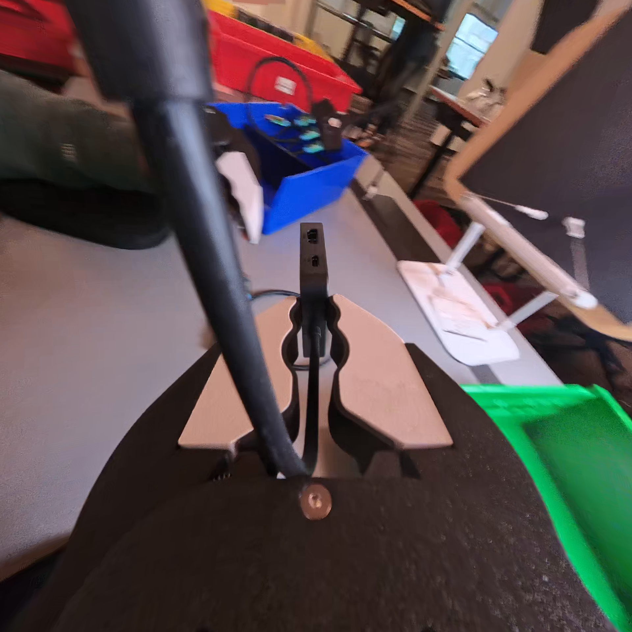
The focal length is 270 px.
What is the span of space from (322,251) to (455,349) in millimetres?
367

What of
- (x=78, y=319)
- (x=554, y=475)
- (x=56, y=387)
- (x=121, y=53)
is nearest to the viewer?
(x=121, y=53)

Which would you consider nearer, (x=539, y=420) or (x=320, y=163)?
(x=539, y=420)

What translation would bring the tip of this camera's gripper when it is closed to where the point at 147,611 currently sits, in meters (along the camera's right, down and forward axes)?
(-0.024, 0.051, -0.106)

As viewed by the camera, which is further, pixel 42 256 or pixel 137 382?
pixel 42 256

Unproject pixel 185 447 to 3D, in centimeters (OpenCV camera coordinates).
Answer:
(-3.1, 3.1, 6.3)

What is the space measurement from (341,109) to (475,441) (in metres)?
1.037

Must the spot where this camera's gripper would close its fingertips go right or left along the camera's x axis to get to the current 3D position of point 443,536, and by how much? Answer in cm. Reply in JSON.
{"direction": "right", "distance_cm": 2.2}

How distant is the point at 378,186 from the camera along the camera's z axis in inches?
28.49

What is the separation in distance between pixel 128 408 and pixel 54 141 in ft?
0.990

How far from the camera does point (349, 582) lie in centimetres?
4.1

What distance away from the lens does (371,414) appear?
7.0 centimetres

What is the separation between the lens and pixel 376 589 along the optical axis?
0.131 ft

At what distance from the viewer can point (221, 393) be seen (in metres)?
0.076

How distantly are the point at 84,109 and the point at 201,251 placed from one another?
39.7 cm

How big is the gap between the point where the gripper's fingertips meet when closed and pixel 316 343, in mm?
24

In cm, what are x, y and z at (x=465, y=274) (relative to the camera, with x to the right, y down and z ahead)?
(32.9, -9.1, 58.2)

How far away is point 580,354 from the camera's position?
1.968 m

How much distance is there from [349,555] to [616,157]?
0.464 meters

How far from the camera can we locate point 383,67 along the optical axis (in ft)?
9.916

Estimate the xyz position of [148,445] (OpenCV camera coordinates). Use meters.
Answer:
(-0.040, 0.031, 0.063)

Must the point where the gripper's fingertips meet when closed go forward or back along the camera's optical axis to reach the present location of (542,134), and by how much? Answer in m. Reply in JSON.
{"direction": "forward", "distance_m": 0.195}

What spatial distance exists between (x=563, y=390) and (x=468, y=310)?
214 mm

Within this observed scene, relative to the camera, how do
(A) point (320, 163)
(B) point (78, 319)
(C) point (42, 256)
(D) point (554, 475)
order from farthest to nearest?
1. (A) point (320, 163)
2. (D) point (554, 475)
3. (C) point (42, 256)
4. (B) point (78, 319)

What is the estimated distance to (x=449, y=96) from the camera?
180.8 centimetres

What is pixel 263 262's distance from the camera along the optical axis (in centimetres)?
39.4

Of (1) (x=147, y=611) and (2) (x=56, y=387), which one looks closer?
(1) (x=147, y=611)
